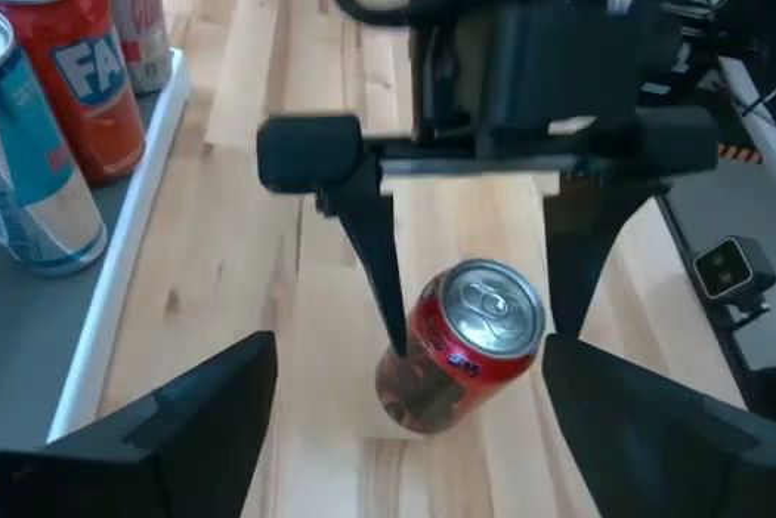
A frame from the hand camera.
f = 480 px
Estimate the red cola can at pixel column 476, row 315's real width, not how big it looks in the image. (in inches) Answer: 2.3 inches
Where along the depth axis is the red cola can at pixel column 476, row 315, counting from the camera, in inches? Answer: 8.8 inches
